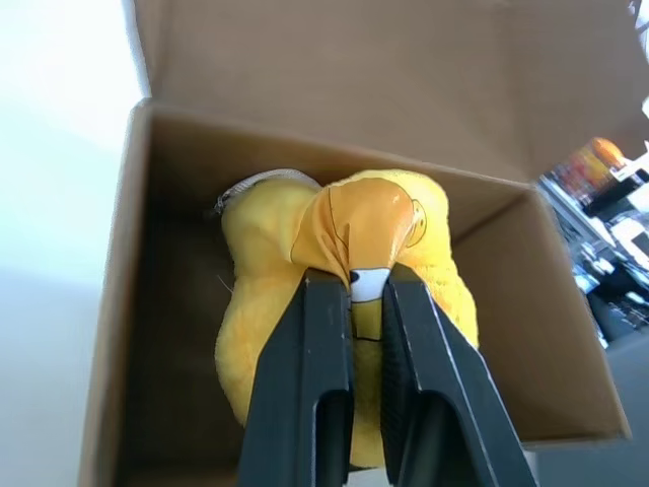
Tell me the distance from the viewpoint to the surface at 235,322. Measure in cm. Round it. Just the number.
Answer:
10
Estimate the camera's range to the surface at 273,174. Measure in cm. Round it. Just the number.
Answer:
13
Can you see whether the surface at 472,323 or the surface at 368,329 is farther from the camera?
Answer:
surface at 472,323
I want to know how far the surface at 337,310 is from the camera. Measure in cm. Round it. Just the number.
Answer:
7
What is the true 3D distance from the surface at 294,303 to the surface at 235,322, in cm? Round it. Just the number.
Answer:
4
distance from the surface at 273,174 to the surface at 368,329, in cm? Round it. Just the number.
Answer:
7
